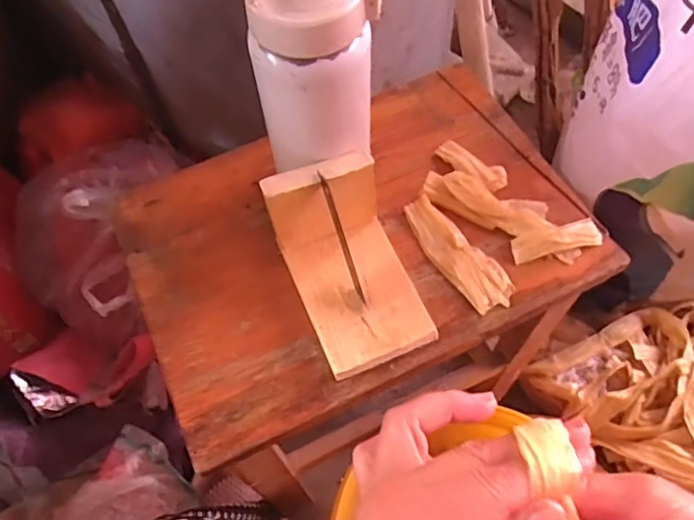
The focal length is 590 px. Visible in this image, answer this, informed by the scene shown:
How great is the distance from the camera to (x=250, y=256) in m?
0.454

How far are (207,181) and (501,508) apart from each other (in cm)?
35.4

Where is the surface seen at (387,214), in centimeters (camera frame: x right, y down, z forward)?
(3.2, -3.6, 46.5)

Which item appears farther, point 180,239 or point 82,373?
point 82,373

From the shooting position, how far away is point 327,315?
1.333 feet

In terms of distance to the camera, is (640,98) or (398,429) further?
(640,98)

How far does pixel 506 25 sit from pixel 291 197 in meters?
0.949

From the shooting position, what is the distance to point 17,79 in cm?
76.9

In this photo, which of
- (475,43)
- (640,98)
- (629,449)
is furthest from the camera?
(629,449)

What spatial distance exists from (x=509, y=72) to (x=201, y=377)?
863 mm

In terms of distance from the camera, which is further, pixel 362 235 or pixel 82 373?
pixel 82 373

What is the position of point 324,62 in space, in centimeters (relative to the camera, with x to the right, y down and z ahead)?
(-1.3, -11.1, 33.1)

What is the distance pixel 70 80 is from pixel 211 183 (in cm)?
45.1

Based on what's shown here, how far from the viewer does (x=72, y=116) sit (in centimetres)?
75.5

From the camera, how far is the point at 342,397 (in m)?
0.391

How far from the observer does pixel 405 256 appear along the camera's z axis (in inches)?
17.48

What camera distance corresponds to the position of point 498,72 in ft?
3.470

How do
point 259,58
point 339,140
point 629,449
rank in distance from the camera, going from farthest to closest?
point 629,449 > point 339,140 > point 259,58

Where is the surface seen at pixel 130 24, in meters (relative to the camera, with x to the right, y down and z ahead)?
(-0.238, -0.258, 0.644)

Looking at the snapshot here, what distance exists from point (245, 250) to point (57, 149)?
0.437 m

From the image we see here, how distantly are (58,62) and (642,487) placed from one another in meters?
0.823

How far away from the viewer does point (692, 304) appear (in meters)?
0.753

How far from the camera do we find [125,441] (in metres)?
0.638
